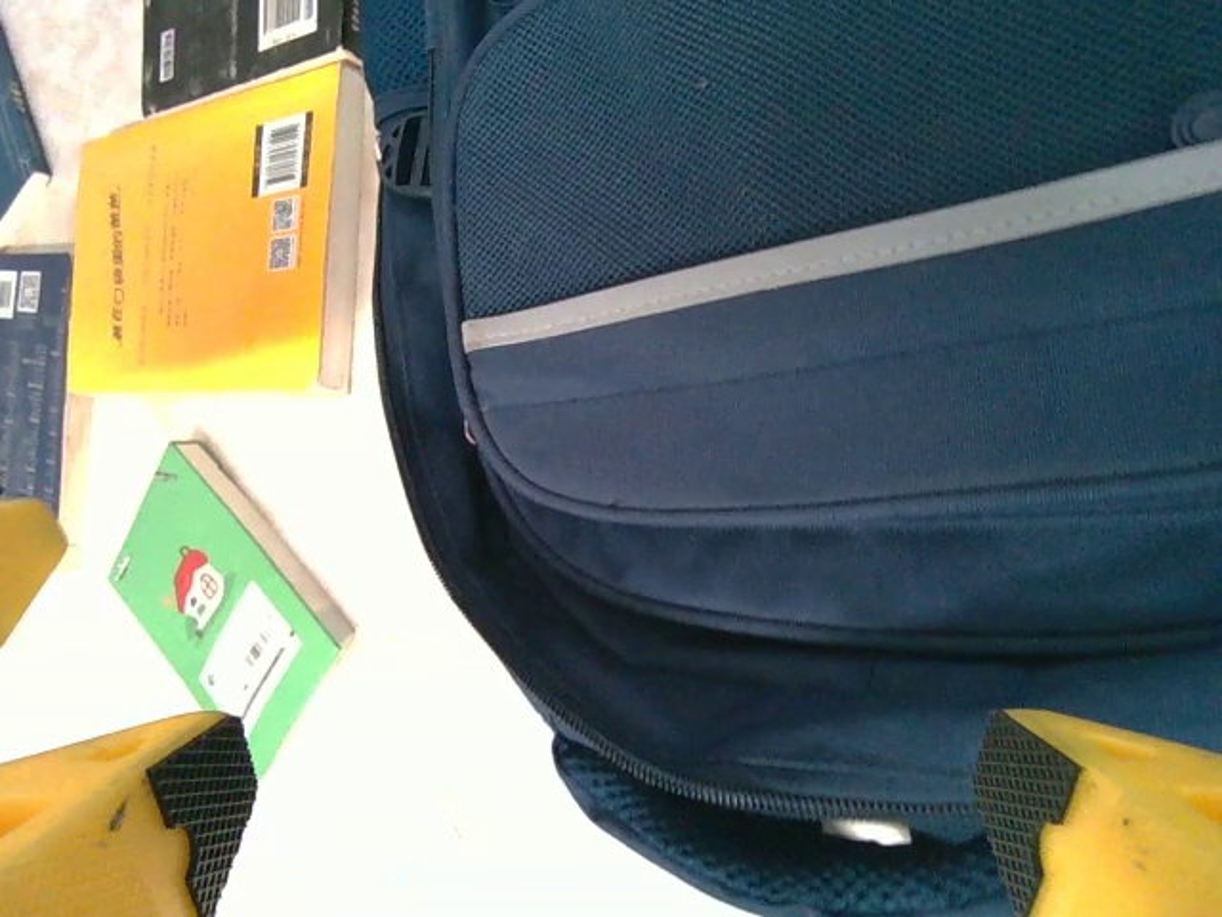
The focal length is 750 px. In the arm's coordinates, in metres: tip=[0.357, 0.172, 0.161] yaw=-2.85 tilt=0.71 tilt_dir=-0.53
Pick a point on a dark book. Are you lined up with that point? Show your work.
Dark book: pixel (230, 48)
Going straight down, the gripper lands at: (835, 624)
Gap right in the picture ≈ -0.282 m
Gap up in the picture ≈ 0.247 m
Picture right, in the arm's axes = (cos(yaw), sin(yaw)) = (cos(-2.85), sin(-2.85)) = (-0.958, -0.287)
Picture up, in the arm's axes = (-sin(yaw), cos(yaw)) = (0.287, -0.958)
Move = gap right × picture right + gap up × picture up = -0.282 × (-0.958, -0.287) + 0.247 × (0.287, -0.958) = (0.341, -0.156) m
New position = tip + move = (0.357, 0.172) + (0.341, -0.156) = (0.698, 0.016) m
Distance to move = √(0.341² + (-0.156)²) = 0.375 m
Lined up (within 0.02 m)? 0.375 ≥ 0.02, so no
